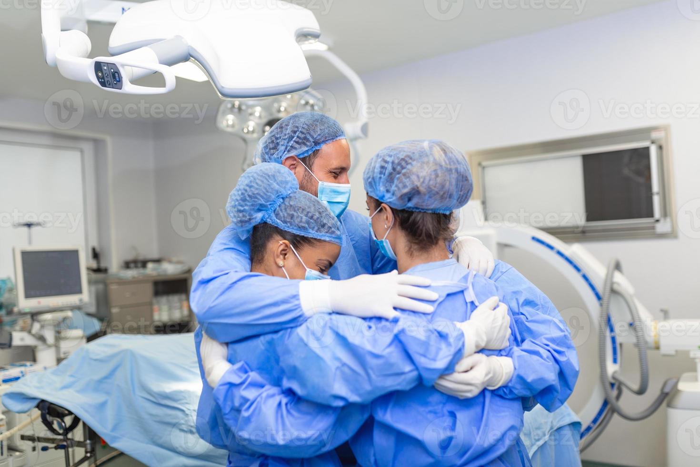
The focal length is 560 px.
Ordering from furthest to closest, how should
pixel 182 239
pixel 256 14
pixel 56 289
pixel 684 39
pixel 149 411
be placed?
pixel 182 239, pixel 56 289, pixel 684 39, pixel 149 411, pixel 256 14

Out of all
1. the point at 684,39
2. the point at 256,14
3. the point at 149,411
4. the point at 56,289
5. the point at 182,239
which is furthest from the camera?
the point at 182,239

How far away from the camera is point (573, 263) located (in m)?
2.83

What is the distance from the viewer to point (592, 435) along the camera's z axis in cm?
298

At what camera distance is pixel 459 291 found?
3.96 ft

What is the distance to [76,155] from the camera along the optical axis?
5188 mm

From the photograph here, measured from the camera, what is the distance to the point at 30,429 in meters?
3.20

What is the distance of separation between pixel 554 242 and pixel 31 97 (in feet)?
13.9

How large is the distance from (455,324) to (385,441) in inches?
10.9

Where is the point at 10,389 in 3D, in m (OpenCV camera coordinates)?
(-1.52, 0.70, 2.52)

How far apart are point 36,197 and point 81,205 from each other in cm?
47

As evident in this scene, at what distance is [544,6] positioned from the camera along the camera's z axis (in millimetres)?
3172

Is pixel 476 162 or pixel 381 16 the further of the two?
pixel 476 162

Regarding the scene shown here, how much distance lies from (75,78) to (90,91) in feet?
11.5

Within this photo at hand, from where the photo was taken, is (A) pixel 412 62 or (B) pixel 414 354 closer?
(B) pixel 414 354

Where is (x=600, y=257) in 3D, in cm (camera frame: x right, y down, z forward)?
(154, 14, 344)

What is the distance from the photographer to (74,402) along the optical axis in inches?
100

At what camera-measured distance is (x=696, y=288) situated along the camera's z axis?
311 cm

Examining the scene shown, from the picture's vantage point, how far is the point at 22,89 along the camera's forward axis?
172 inches

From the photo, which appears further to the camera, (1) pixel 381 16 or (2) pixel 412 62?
(2) pixel 412 62

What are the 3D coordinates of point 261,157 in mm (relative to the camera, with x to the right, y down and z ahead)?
(-253, -219, 1604)

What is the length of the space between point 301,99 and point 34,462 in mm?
2603

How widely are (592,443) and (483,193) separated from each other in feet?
5.64
